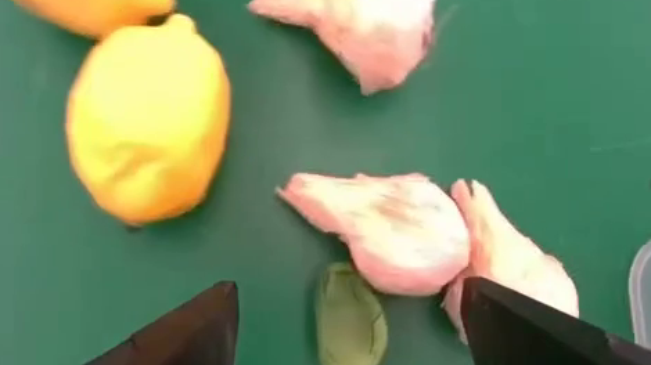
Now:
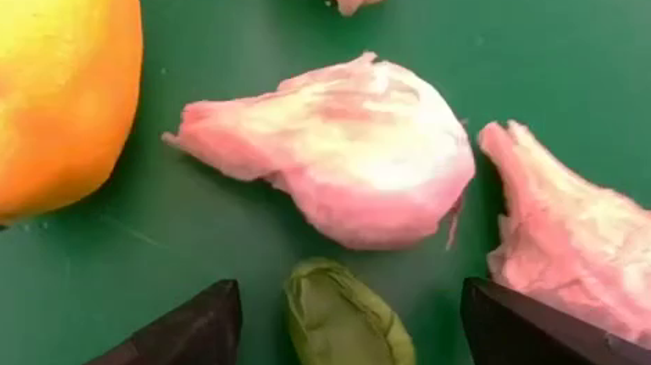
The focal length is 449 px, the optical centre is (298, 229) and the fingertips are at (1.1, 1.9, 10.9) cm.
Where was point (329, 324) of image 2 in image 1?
[339, 307]
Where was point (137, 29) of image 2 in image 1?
[227, 108]
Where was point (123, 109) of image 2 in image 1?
[216, 156]
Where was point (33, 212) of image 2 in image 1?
[158, 221]
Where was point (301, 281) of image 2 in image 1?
[331, 274]
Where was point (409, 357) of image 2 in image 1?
[383, 339]
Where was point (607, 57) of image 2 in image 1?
[559, 134]
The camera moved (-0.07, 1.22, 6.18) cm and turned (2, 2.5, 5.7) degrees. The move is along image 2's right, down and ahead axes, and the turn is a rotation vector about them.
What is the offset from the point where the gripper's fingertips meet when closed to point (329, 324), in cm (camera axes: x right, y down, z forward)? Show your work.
Same point in image 1: (339, 307)
Lens distortion: small, but the shift is too small to rely on once the turn is undone
Depth ≈ 11.1 cm
Right of the camera = (x - centre x) · depth / focal length = (329 - 298) · 11.1 / 449 = 0.8 cm
Down from the camera = (y - centre y) · depth / focal length = (324 - 229) · 11.1 / 449 = 2.3 cm
From the fingertips = (right, down, depth) - fingertips = (0.8, 2.3, 11.1) - (1.1, 1.9, 10.9) = (-0.3, 0.4, 0.2) cm
Would the fingertips close on that exact spot? yes
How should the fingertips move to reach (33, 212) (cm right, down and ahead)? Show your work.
Same point in image 1: (158, 221)
Lens distortion: small
With the camera's turn undone = (158, 221) rotated by (-2, -2.5, -5.7) degrees = (137, 252)
Parallax in x = 137 - 33 = 104 px
Pixels from centre = 137 - 298 = -161 px
Depth = (focal length · move right - pixels from centre · move ahead) / parallax = (449 · (-0.07) - (-161) · 6.18) / 104 = (-31.43 - (-994.98)) / 104 = 963.55 / 104 = 9.3 cm
Right of the camera = (x - centre x) · depth / focal length = (33 - 298) · 9.3 / 449 = -5.5 cm
Down from the camera = (y - centre y) · depth / focal length = (212 - 229) · 9.3 / 449 = -0.4 cm
From the fingertips = (right, down, depth) - fingertips = (-5.5, -0.4, 9.3) - (1.1, 1.9, 10.9) = (-6.6, -2.3, -1.6) cm
Would the fingertips close on that exact spot? no
